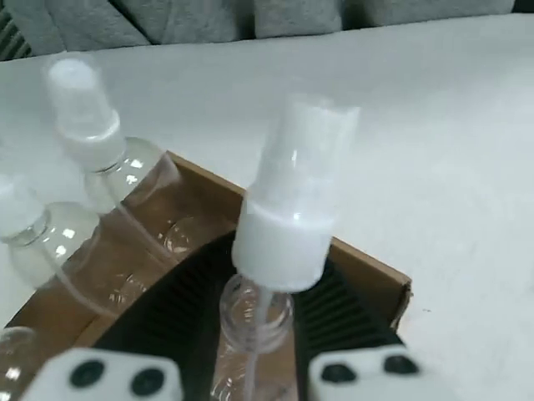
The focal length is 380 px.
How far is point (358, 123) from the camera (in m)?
0.286
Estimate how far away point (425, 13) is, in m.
0.331
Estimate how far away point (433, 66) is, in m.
0.300
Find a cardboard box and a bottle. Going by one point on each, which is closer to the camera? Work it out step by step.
Cardboard box: pixel (63, 323), depth ~ 20.9 cm
Bottle: pixel (132, 179), depth ~ 17.1 cm
Compare the depths: 17.1 < 20.9
Closer to the camera: bottle
